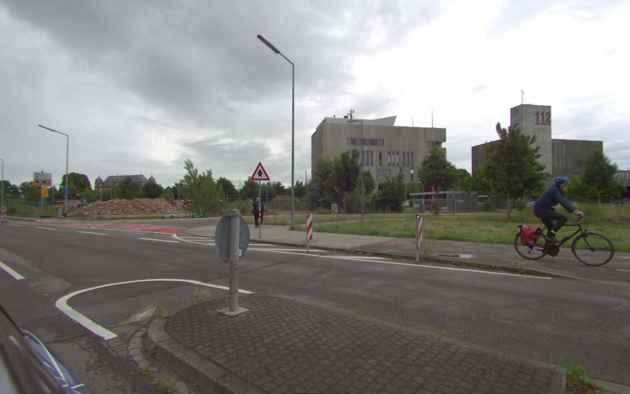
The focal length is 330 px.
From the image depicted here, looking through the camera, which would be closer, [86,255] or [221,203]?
[86,255]

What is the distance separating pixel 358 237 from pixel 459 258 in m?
5.62

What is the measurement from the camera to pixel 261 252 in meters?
11.2

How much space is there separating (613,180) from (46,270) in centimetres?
5070

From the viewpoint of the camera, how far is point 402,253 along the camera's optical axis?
9958 mm

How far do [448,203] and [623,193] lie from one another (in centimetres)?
2855

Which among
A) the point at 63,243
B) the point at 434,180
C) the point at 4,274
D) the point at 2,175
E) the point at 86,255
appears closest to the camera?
the point at 4,274

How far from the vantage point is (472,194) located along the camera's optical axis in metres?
49.0

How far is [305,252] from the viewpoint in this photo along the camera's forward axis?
10696 mm

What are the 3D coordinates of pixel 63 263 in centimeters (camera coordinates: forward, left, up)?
(928, 700, -187)

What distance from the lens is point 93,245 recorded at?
14.2m

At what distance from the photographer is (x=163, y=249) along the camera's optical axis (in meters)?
12.4

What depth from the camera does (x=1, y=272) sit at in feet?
26.6

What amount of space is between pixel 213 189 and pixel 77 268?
1196 inches

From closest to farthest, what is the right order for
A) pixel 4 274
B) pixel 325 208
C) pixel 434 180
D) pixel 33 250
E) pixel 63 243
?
pixel 4 274 < pixel 33 250 < pixel 63 243 < pixel 434 180 < pixel 325 208

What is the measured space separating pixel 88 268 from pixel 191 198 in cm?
2924

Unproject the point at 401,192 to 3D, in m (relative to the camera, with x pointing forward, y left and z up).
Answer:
(45.88, -12.74, 0.49)

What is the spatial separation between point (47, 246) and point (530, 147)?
2817 centimetres

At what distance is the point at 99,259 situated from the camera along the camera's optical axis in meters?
10.2

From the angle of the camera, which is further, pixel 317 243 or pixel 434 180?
pixel 434 180

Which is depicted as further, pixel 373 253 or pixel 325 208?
pixel 325 208

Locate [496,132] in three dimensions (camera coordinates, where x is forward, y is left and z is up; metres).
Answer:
(23.55, -13.44, 4.44)

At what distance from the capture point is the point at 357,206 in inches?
1761
